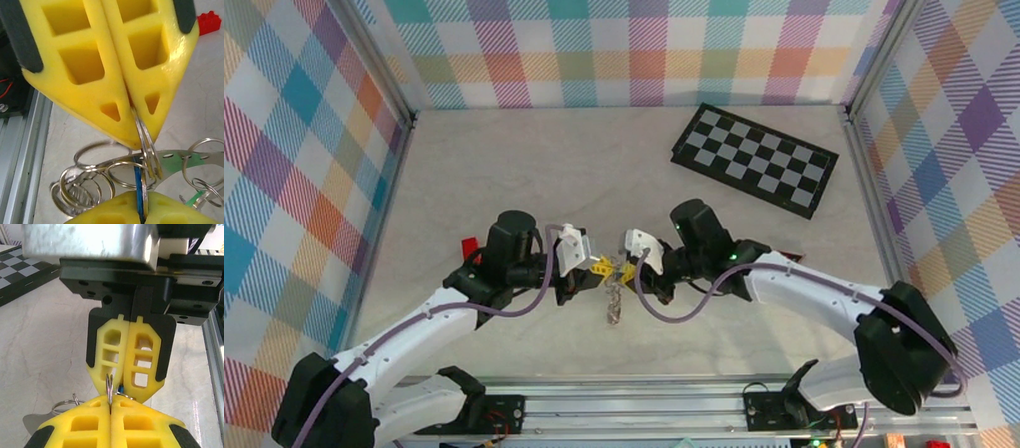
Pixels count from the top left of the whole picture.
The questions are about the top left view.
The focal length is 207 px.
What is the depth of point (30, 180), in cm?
25.8
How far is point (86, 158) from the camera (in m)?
0.263
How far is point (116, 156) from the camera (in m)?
0.261
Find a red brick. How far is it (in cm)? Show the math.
Pixel: (209, 21)
Opposite edges: (205, 13), (212, 32)
Size in the image = sqrt((212 - 205)**2 + (32 - 13)**2) = 20 px
Real size ~ 3.5 cm
Depth = focal length * real size / size in the image = 207 * 3.5 / 20 = 36.2 cm
